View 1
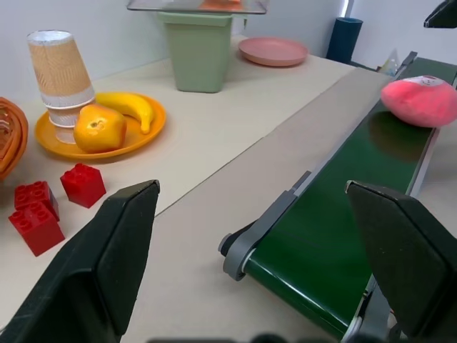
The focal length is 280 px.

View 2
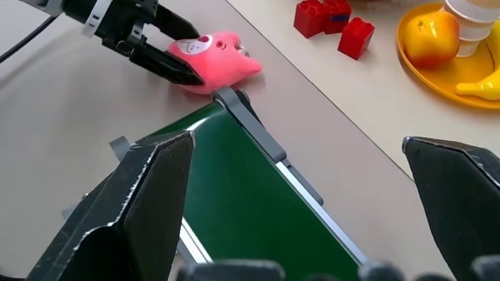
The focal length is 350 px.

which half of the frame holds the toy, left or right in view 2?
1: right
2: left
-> 1
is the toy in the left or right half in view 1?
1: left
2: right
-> 1
